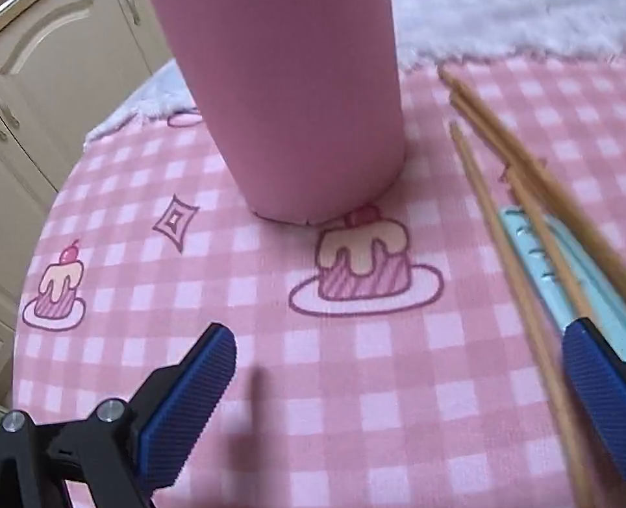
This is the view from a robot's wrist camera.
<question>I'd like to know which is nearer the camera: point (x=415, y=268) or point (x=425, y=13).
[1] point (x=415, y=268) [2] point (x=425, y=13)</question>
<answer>1</answer>
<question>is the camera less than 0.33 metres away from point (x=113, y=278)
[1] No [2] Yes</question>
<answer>2</answer>
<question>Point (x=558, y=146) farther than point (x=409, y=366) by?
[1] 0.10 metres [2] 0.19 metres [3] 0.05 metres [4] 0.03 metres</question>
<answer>4</answer>
